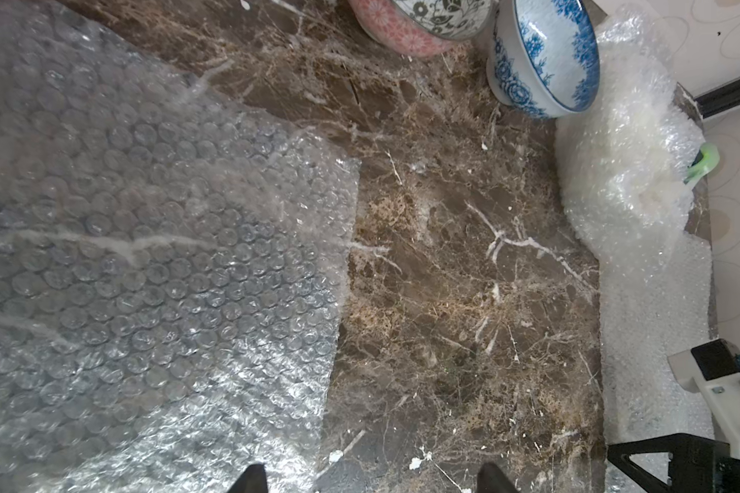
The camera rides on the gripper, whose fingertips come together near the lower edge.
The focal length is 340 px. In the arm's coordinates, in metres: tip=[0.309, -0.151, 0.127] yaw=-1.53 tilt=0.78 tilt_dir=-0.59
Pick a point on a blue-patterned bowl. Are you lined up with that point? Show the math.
Blue-patterned bowl: pixel (556, 40)
Going straight down, the gripper lands at: (269, 411)
Offset right in the picture ≈ 0.241 m
Offset up in the picture ≈ 0.293 m
Picture right, in the arm's axes = (cos(yaw), sin(yaw)) = (cos(-1.53), sin(-1.53)) = (0.041, -0.999)
Picture up, in the arm's axes = (-sin(yaw), cos(yaw)) = (0.999, 0.041)
Move = offset right · picture right + offset up · picture up = 0.241 · (0.041, -0.999) + 0.293 · (0.999, 0.041) = (0.303, -0.229) m
Goal = tip + move = (0.309, -0.151) + (0.303, -0.229) = (0.612, -0.380) m
Distance to move = √(0.303² + (-0.229)²) = 0.380 m
Lined up (within 0.02 m)? 0.380 ≥ 0.02, so no
